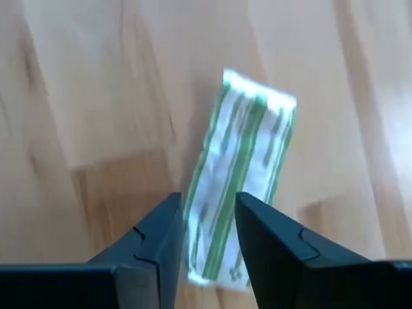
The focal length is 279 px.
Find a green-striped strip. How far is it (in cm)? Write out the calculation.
Position in the image: (240, 175)
Edge pixels: (206, 285), (262, 84)
Apparent size = sqrt((262 - 206)^2 + (285 - 84)^2) = 209 px
Physical size ≈ 9.1 cm
Distance = focal length * physical size / apparent size = 279 * 9.1 / 209 = 12.1 cm
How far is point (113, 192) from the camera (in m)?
0.113
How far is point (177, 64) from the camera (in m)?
0.118
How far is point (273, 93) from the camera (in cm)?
12.4
